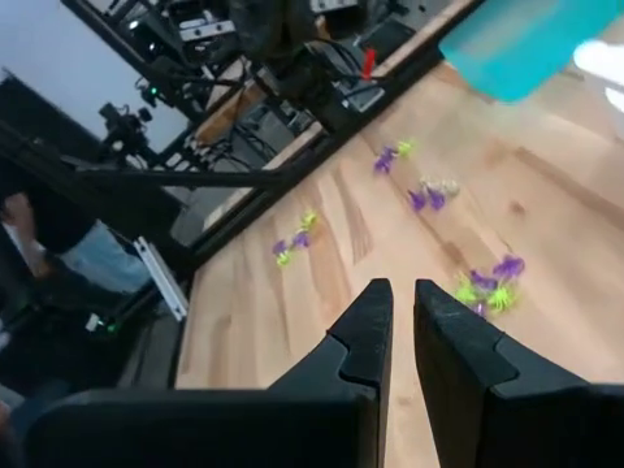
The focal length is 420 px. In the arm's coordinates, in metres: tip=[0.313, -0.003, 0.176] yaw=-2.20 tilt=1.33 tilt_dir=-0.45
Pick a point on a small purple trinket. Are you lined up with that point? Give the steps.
Small purple trinket: pixel (508, 268)
Where the gripper would land if lowered vertically: below the picture
Offset right in the picture: about -0.004 m
Offset up in the picture: about 0.167 m
Picture right, in the arm's axes = (cos(yaw), sin(yaw)) = (cos(-2.20), sin(-2.20)) = (-0.589, -0.808)
Picture up, in the arm's axes = (-sin(yaw), cos(yaw)) = (0.808, -0.589)
Move = offset right * picture right + offset up * picture up = -0.004 * (-0.589, -0.808) + 0.167 * (0.808, -0.589) = (0.137, -0.095) m
Goal = tip + move = (0.313, -0.003) + (0.137, -0.095) = (0.450, -0.098) m
Length of the move = sqrt(0.137^2 + (-0.095)^2) = 0.167 m
Lined up (within 0.02 m)? 0.167 >= 0.02, so no
